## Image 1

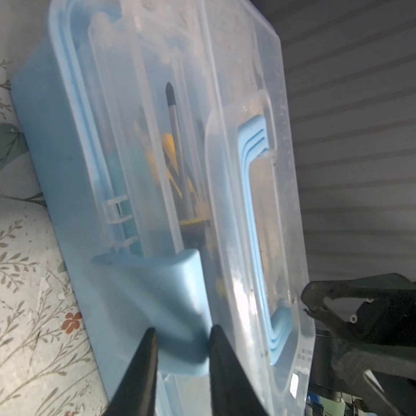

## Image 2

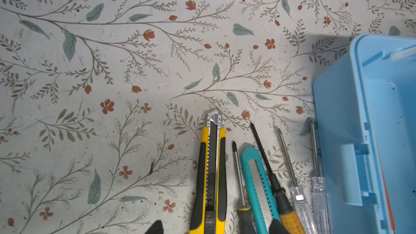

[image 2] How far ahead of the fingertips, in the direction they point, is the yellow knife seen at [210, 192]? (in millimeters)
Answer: About 73 millimetres along the axis.
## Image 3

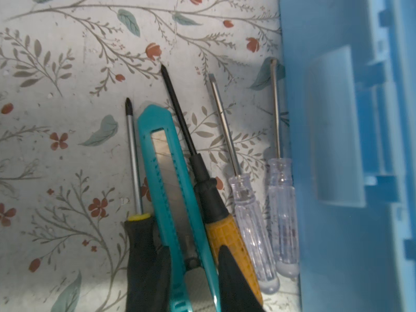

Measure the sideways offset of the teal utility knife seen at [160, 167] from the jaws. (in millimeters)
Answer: 21 millimetres left, more or less.
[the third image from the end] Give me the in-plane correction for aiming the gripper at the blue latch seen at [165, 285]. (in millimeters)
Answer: Shift 5 millimetres left and 24 millimetres up.
